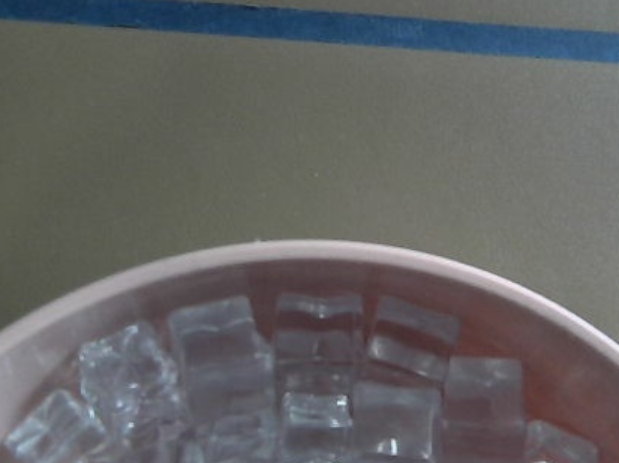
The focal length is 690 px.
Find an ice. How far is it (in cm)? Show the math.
Position in the image: (225, 360)
Edge pixels: (211, 302), (238, 412)
Apparent size = sqrt((238 - 211)^2 + (412 - 302)^2) = 113 px
Real size: about 2.9 cm
Depth = focal length * real size / apparent size = 690 * 2.9 / 113 = 17.7 cm
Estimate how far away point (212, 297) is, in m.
0.172
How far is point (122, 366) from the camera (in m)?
0.171
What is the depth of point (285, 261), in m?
0.138
